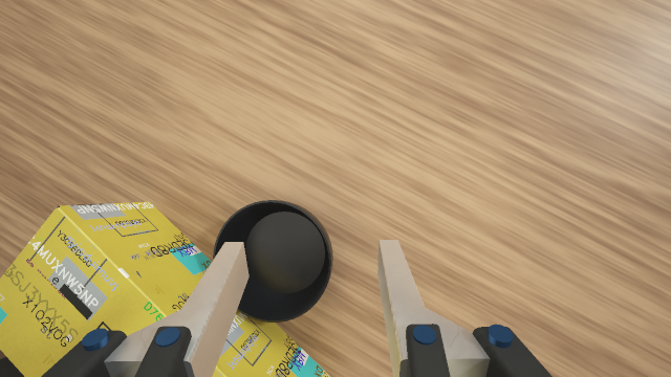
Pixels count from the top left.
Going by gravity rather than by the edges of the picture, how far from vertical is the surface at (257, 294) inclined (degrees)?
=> 23°
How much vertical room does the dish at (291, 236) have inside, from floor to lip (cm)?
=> 3.5 cm
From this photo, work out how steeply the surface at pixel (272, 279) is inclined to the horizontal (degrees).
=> 0°
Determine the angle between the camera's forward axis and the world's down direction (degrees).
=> 8°
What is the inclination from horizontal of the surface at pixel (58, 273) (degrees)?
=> 0°
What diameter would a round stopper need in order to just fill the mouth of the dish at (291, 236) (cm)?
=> 8.2 cm
